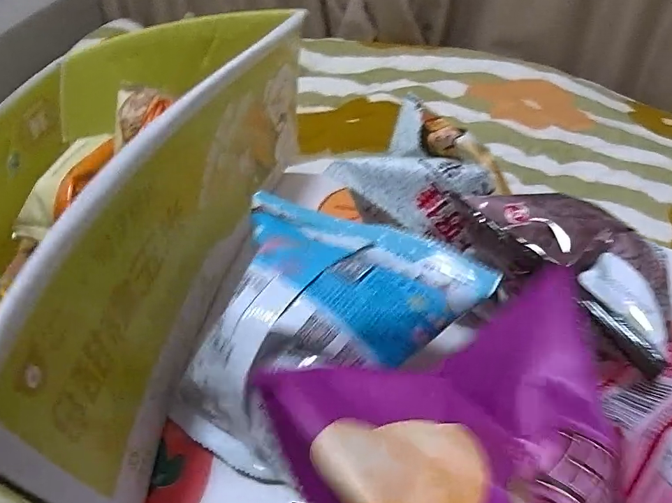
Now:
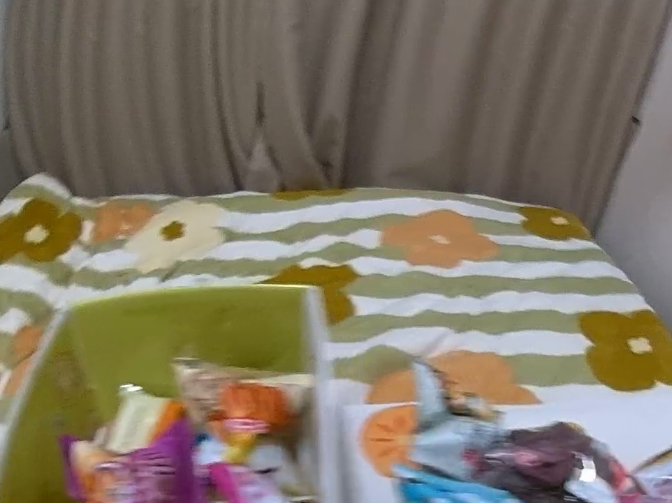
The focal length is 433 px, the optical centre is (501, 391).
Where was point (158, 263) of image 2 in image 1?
hidden
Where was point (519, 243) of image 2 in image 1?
[620, 127]
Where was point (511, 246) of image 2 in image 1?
[610, 127]
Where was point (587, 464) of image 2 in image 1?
[620, 254]
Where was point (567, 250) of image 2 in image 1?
out of view
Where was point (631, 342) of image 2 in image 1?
out of view
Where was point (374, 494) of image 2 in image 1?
hidden
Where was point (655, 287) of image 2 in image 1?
out of view
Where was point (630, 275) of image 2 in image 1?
out of view
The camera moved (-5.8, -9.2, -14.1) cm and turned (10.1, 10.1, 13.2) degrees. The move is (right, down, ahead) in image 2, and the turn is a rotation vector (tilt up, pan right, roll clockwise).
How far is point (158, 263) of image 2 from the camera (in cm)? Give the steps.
Same point in image 1: hidden, so can't triangulate
Depth by eye ~ 73.2 cm
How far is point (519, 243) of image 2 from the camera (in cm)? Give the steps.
Same point in image 1: (620, 127)
Lens distortion: too large to triangulate
Depth by eye ~ 112.3 cm
